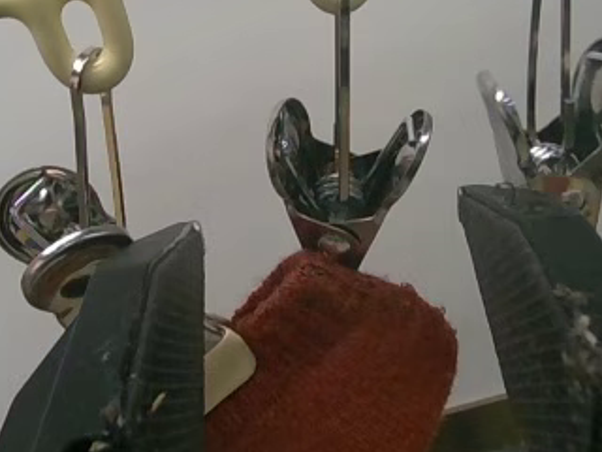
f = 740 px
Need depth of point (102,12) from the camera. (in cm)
14.3 cm.
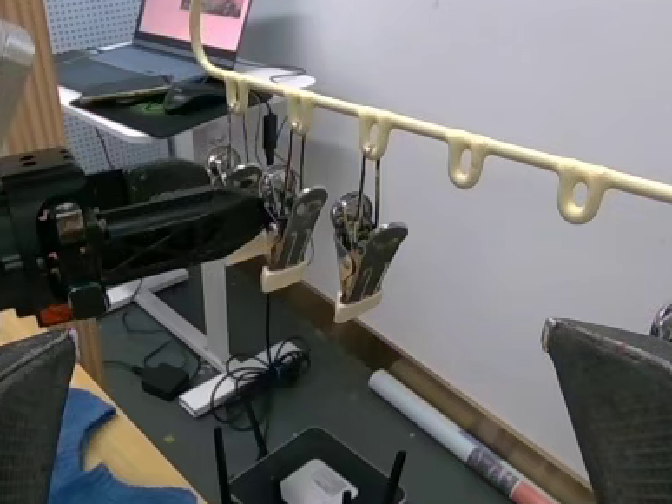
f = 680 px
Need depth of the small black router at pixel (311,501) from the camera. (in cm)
118.8 cm.
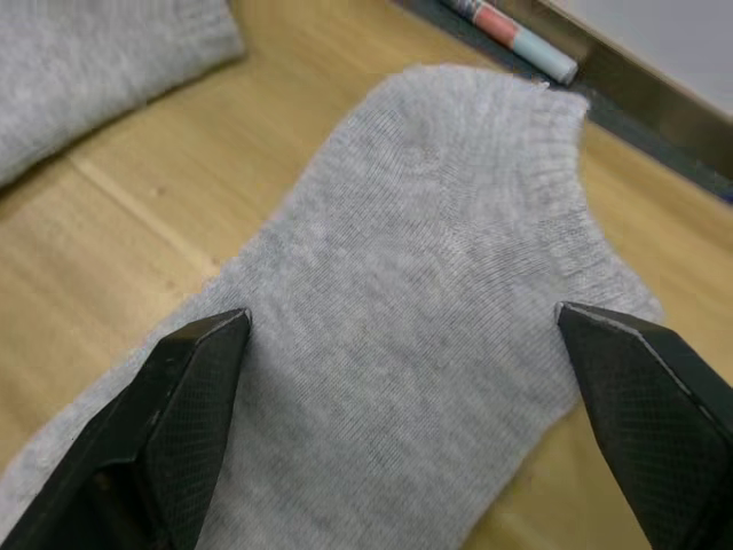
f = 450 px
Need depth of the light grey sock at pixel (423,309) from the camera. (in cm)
11.1 cm.
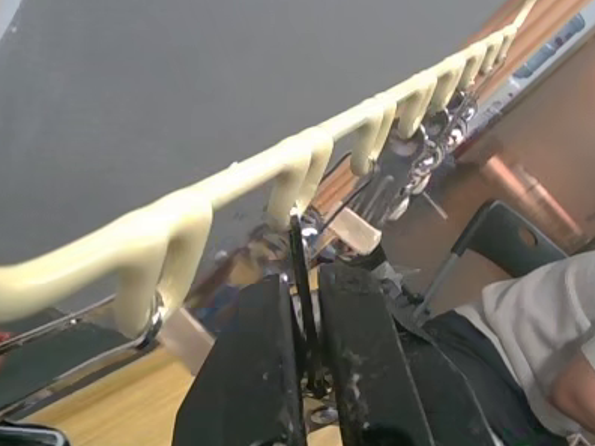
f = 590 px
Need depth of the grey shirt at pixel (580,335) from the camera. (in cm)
97.2 cm.
